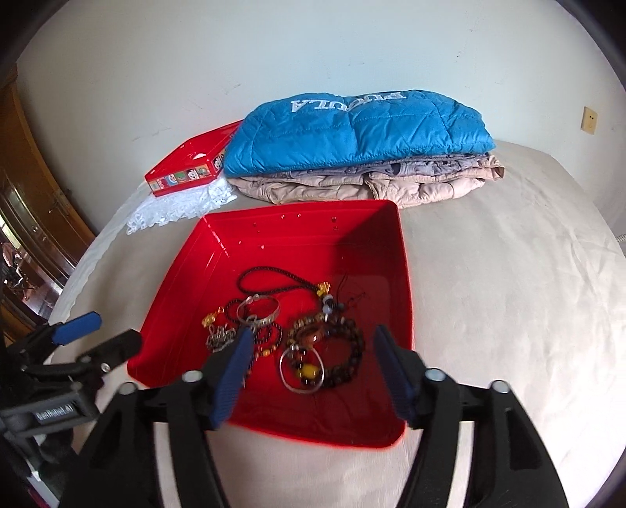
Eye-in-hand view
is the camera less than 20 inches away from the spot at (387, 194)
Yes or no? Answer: yes
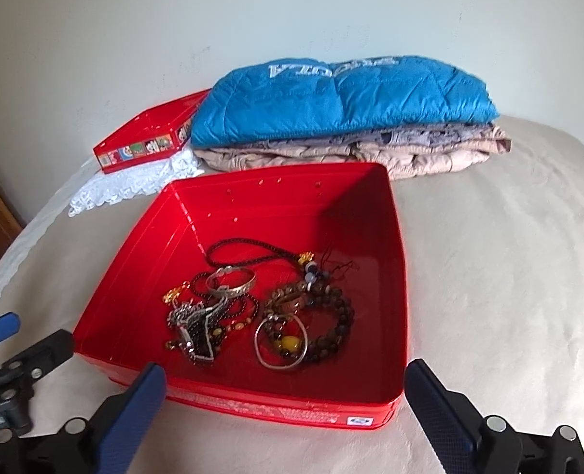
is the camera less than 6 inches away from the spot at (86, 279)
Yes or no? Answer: no
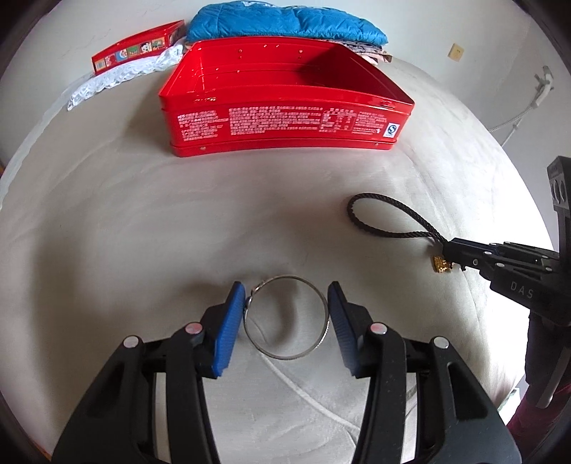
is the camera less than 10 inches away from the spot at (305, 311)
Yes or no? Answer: yes
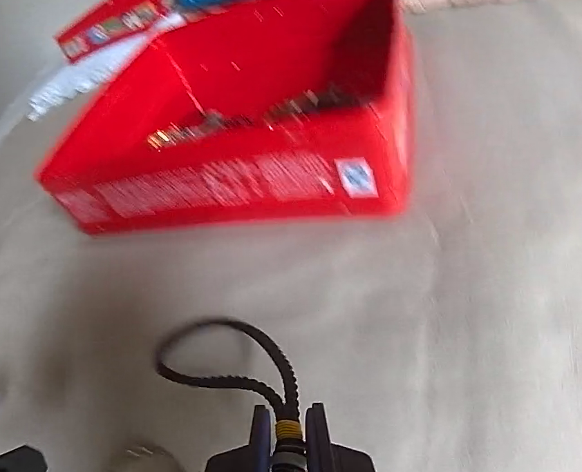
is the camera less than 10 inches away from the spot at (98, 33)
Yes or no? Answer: no
